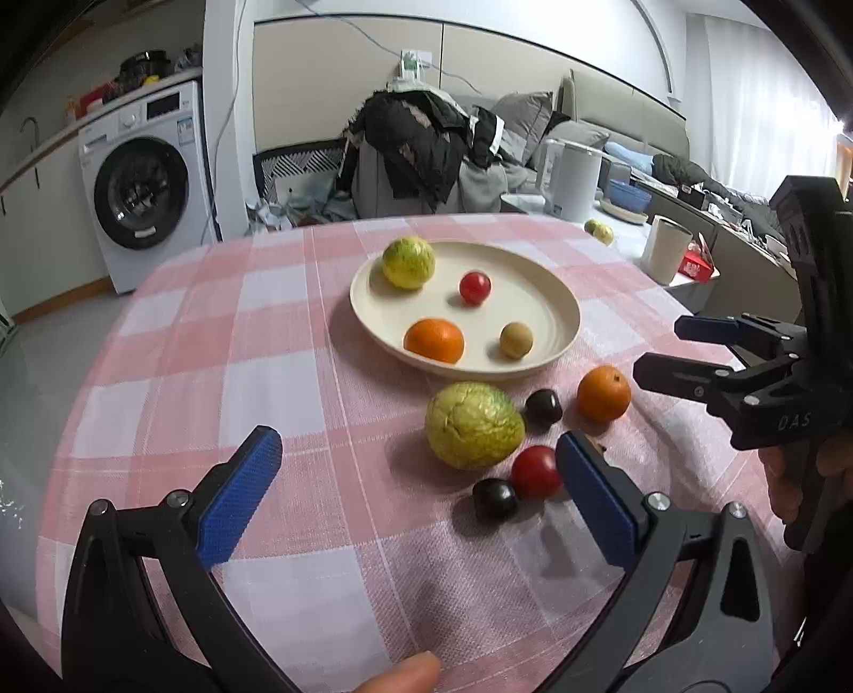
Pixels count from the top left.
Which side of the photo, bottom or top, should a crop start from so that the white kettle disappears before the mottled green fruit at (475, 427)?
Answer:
Top
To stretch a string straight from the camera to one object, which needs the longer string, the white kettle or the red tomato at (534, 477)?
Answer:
The white kettle
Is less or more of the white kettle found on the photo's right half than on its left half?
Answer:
More
